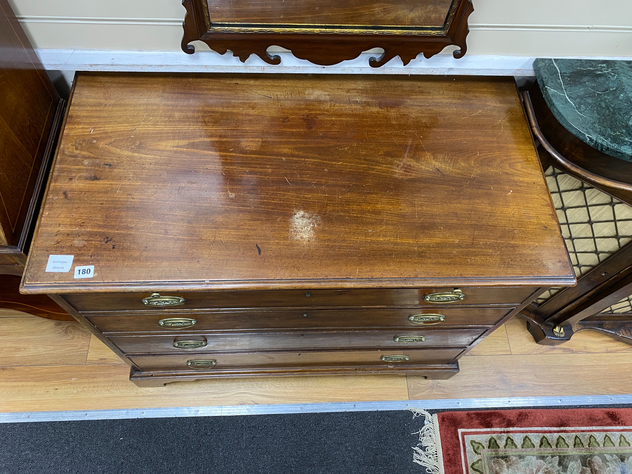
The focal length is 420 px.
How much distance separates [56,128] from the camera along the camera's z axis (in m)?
1.12

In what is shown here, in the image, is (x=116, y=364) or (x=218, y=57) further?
(x=116, y=364)

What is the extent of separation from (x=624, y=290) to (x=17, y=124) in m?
1.74

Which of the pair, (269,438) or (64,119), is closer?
(64,119)

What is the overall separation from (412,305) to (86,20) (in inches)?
41.2

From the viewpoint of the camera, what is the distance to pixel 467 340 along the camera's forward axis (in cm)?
127

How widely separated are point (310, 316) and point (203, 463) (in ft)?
2.37

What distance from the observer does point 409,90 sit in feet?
3.65

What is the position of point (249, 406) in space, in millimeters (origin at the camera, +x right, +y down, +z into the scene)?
(-237, 600, 1476)

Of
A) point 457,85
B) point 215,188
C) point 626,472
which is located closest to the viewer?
point 215,188

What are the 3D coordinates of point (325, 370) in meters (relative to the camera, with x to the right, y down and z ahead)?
(0.03, 0.46, 1.44)

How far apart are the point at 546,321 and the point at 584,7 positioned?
1090 millimetres

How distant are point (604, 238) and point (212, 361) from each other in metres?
1.24

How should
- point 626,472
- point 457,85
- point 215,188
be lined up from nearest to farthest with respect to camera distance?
1. point 215,188
2. point 457,85
3. point 626,472

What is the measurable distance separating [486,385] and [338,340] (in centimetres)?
70

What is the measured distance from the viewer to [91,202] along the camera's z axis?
906mm

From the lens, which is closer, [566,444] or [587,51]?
[587,51]

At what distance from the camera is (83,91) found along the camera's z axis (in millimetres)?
1056

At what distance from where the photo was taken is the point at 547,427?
4.80 ft

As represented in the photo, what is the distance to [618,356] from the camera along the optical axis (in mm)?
1637

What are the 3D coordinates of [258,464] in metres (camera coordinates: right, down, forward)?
(-0.19, 0.76, 1.38)

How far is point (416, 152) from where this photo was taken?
40.0 inches

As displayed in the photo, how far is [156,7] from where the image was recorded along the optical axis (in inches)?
38.1
